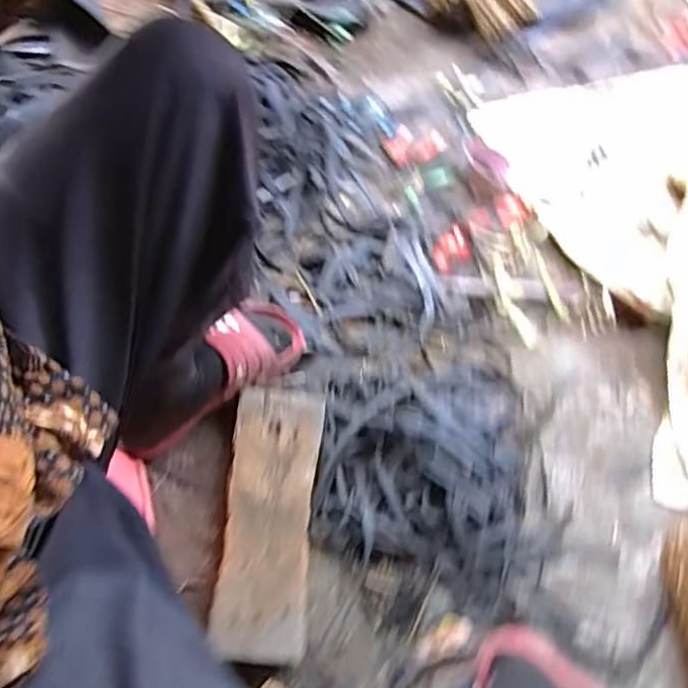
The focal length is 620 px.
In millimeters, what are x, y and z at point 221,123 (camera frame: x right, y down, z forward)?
(-97, -174, 488)

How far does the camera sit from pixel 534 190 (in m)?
1.066

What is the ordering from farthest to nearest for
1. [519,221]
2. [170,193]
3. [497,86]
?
1. [497,86]
2. [519,221]
3. [170,193]

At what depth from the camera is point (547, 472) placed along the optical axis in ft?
2.617

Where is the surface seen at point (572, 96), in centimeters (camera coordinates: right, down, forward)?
(41.3, -44.8, 114.0)

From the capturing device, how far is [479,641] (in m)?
0.741

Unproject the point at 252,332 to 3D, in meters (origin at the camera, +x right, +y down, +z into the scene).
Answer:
(-0.115, -0.015, 0.777)

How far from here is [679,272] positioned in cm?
101.9

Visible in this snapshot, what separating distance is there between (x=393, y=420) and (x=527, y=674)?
324mm

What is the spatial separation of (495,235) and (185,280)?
59.9 centimetres

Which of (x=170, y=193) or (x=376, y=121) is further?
(x=376, y=121)

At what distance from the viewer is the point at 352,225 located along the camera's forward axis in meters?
1.007

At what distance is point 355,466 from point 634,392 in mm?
422

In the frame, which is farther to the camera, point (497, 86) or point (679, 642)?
point (497, 86)

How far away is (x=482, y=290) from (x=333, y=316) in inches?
9.87

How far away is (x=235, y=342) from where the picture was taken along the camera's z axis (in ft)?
2.506

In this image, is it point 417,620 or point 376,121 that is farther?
point 376,121

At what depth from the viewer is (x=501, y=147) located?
3.614ft

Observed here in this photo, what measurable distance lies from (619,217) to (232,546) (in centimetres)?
80.3

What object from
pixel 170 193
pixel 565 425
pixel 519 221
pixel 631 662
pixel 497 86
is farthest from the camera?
pixel 497 86

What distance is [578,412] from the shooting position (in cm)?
84.6

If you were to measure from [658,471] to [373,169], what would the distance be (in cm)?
63.7

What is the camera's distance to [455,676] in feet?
2.317
